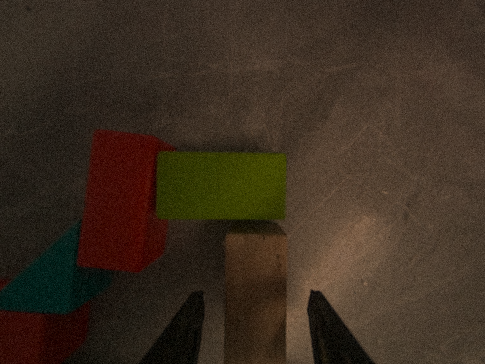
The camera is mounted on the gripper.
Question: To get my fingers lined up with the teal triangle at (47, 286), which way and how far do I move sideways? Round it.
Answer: left 4 inches

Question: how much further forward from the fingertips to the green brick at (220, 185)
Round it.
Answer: around 1 inch

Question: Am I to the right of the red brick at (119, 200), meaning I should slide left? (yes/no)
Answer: yes

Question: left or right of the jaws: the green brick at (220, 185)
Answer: left

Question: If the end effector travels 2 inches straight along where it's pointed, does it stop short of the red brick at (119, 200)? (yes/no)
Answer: no

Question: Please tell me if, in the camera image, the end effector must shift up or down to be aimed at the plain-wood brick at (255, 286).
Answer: up

